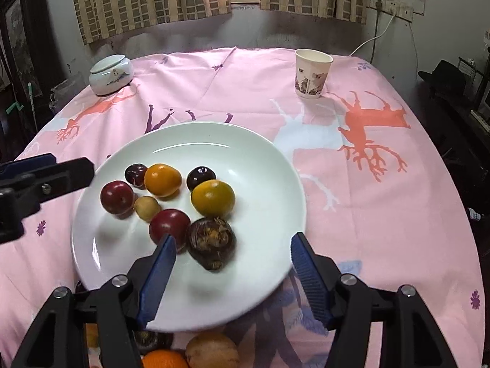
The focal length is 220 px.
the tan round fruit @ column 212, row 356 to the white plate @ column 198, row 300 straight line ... 58 mm
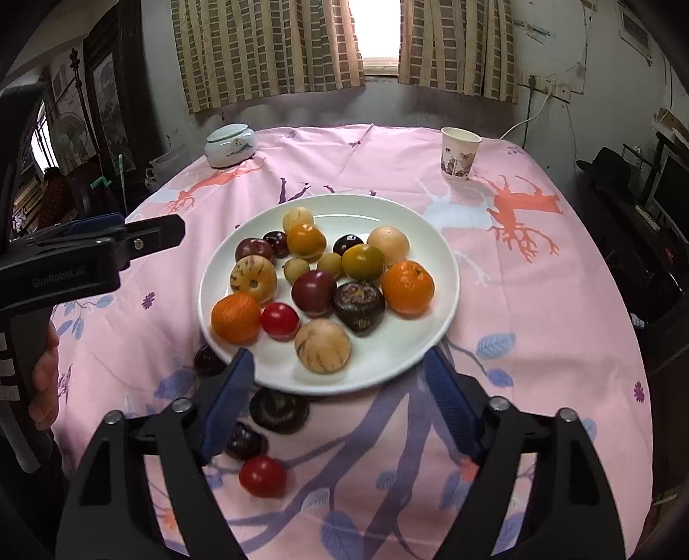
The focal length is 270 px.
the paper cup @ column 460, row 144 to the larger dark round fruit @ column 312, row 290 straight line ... 345 mm
